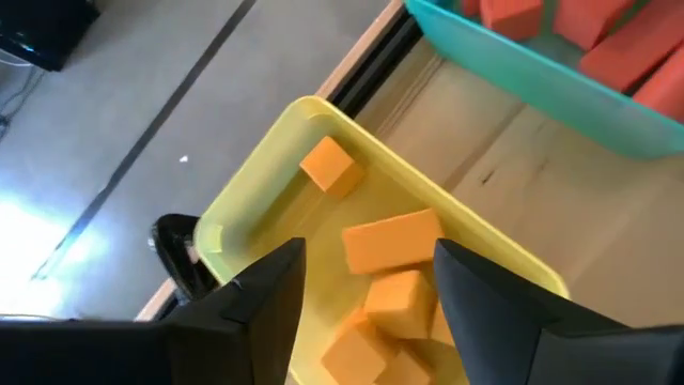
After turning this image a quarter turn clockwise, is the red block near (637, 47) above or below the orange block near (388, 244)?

below

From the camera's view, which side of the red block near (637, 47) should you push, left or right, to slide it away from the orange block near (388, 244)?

left

